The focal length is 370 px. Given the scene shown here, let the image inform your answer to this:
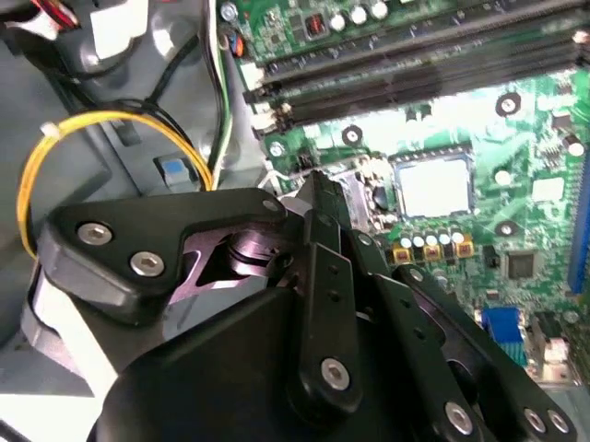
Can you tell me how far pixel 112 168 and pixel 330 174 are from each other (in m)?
0.146

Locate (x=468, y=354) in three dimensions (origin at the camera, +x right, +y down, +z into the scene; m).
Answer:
(0.047, 0.037, 0.098)

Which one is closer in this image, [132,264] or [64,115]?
[132,264]

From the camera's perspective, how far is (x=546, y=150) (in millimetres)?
181

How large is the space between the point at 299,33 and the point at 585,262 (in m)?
0.197

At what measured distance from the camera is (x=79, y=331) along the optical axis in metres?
0.067

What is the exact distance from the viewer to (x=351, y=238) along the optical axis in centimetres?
12.6

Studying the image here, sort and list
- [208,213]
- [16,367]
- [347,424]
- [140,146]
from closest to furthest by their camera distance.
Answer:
[347,424] → [208,213] → [16,367] → [140,146]

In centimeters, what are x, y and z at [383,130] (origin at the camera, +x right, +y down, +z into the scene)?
(4.7, -4.7, 19.1)

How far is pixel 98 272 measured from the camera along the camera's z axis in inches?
2.56

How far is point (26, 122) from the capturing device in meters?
0.187

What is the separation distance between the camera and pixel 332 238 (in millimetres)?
115

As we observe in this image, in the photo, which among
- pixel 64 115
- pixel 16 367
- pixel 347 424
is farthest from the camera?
pixel 64 115

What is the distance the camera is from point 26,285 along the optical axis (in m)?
0.177

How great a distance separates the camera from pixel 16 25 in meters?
0.130

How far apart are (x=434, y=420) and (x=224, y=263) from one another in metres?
0.070

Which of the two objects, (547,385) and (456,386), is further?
(547,385)

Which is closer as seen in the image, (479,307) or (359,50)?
(359,50)

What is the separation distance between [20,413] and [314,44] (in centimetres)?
19.4

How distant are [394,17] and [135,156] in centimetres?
17.8

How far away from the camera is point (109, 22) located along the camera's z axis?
107 millimetres

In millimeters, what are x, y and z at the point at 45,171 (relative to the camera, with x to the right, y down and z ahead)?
(-133, -25, 193)

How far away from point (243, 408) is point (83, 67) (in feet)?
0.750
